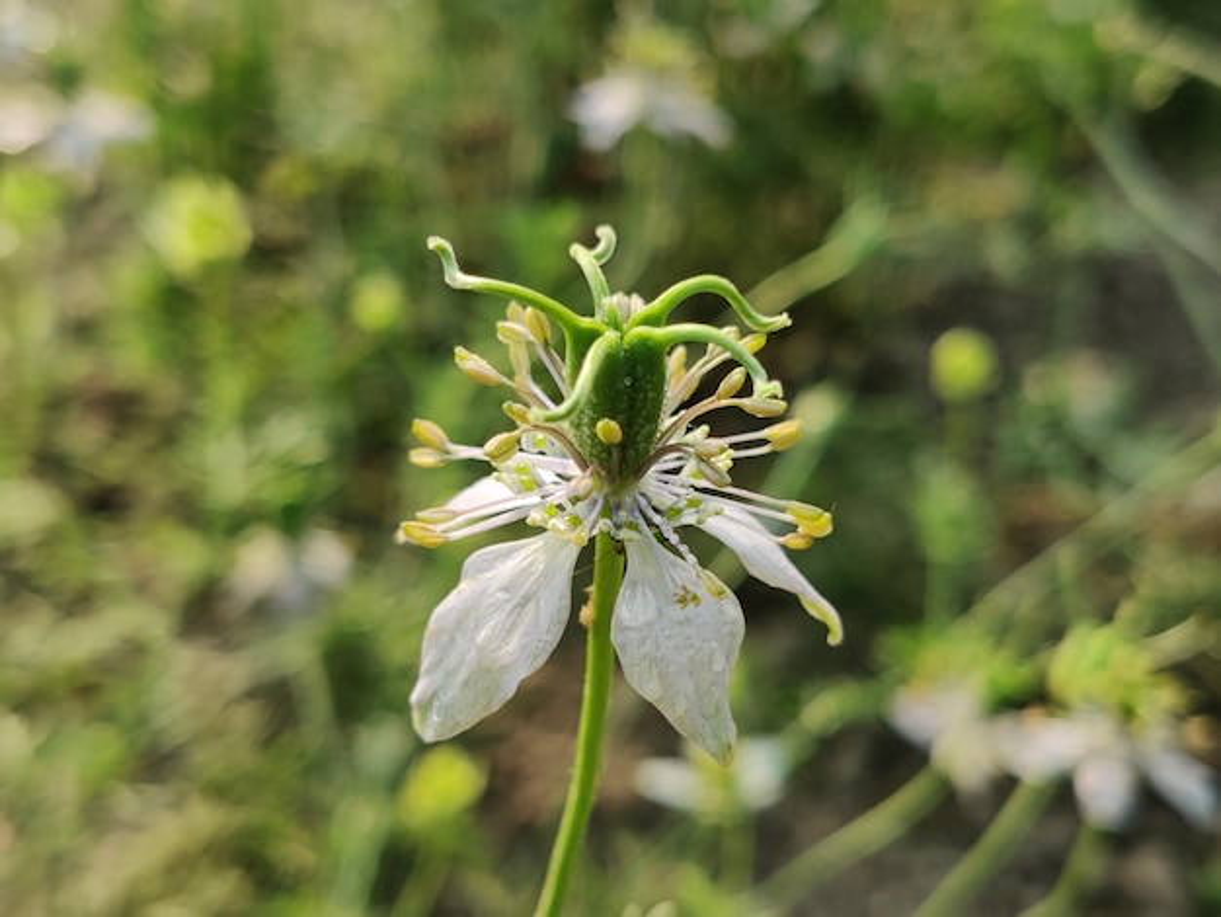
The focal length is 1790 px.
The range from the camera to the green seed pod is 10.1 centimetres.
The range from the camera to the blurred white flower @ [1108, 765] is 16.7 centimetres.
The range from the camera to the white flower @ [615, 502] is 10.7 centimetres.
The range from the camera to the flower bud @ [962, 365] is 18.8 centimetres.
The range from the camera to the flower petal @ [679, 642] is 10.3 centimetres.
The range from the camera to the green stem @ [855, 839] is 19.1 centimetres.
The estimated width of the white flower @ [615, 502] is 2.7 centimetres.
